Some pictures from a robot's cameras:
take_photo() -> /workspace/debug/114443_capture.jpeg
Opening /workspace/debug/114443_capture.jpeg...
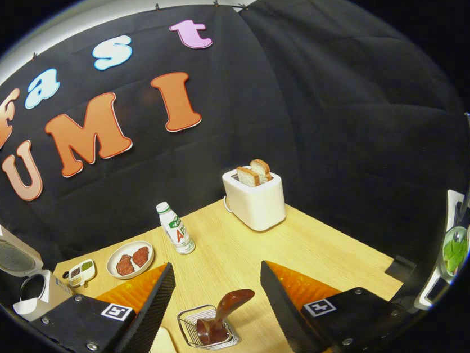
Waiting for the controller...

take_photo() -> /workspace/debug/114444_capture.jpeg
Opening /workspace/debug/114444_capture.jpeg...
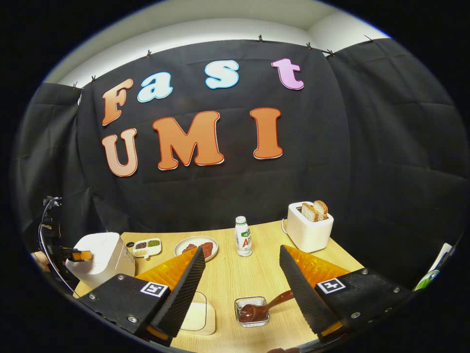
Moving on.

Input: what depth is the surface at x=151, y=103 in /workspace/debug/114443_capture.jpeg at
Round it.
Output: 62 cm
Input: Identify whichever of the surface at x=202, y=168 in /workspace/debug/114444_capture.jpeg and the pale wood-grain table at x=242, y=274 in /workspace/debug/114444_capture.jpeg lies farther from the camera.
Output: The surface at x=202, y=168 in /workspace/debug/114444_capture.jpeg
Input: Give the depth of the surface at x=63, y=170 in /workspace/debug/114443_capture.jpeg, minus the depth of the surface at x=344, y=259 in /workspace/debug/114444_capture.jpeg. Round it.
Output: 14 cm
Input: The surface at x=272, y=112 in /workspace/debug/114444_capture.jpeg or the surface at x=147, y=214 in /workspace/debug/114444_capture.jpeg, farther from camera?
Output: The surface at x=147, y=214 in /workspace/debug/114444_capture.jpeg
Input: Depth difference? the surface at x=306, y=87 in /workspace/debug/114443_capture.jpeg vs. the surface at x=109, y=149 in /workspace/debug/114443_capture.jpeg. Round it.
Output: 13 cm
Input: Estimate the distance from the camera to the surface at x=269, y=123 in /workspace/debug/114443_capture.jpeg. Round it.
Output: 88 cm
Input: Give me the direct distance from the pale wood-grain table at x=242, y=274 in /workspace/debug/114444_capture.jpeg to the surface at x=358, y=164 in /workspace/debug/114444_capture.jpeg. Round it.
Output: 91 cm
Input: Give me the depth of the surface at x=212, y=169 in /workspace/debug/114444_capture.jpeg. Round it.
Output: 80 cm
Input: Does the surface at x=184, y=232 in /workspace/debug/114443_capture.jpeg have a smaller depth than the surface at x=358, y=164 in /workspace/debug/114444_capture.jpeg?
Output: Yes
